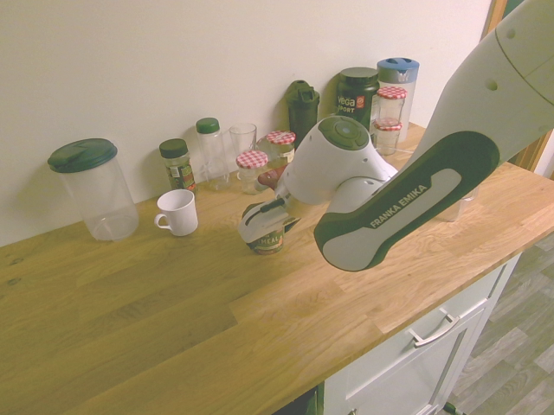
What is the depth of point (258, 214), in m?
0.547
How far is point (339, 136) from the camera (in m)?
0.449
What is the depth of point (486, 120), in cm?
30.7
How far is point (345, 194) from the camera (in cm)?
46.7
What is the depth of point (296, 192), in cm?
53.2
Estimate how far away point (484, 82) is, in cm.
30.4
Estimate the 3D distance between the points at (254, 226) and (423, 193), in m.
0.290
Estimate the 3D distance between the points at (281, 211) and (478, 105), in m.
0.333
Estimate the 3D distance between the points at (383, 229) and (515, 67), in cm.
19.7
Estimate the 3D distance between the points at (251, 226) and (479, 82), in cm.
37.7
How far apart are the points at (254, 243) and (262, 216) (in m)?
0.135
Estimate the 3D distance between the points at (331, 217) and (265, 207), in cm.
14.4
